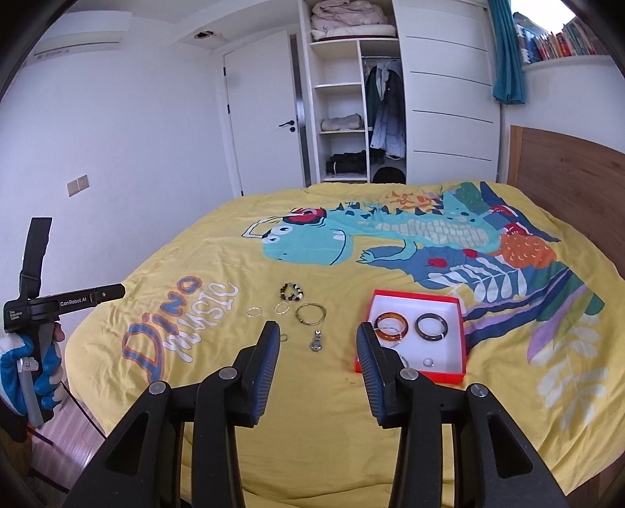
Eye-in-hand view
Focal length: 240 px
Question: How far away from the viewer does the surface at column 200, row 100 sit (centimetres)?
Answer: 175.8 centimetres.

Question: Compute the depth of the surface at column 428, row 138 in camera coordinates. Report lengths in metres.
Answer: Somewhere near 1.379 metres.

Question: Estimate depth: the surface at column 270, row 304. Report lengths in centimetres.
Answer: The depth is 60.0 centimetres.

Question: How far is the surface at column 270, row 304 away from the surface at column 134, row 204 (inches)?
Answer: Close to 60.5 inches.

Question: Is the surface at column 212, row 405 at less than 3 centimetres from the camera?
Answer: no

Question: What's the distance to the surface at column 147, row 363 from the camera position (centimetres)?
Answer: Around 42.3 centimetres.

